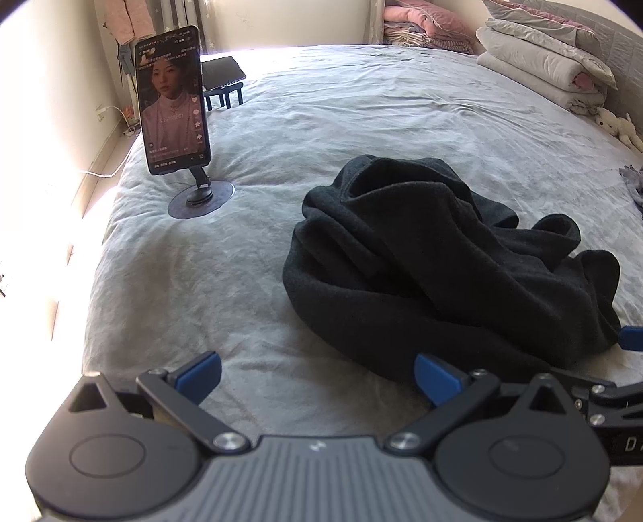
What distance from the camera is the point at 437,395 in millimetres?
111

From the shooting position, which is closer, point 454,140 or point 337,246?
point 337,246

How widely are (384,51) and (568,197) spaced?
1.090 meters

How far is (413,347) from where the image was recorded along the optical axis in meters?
0.171

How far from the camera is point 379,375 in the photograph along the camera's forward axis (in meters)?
0.194

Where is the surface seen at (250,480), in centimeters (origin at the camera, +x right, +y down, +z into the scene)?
(-1.3, 3.8, 4.7)

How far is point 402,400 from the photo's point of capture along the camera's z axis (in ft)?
0.601

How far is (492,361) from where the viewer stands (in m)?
0.150

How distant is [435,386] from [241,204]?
0.872 ft

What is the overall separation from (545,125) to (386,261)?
825 millimetres

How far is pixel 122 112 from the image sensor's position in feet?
5.002

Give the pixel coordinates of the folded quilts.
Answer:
[547, 60]

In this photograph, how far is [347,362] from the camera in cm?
20.3

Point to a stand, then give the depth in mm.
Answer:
(199, 195), 328 mm

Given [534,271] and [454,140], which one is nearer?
[534,271]

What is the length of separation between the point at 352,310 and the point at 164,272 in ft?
0.553

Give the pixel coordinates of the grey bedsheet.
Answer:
[322,133]

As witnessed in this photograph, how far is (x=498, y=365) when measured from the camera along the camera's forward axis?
149 mm

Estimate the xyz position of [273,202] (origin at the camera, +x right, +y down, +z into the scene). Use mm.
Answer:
(-46, -85, 307)
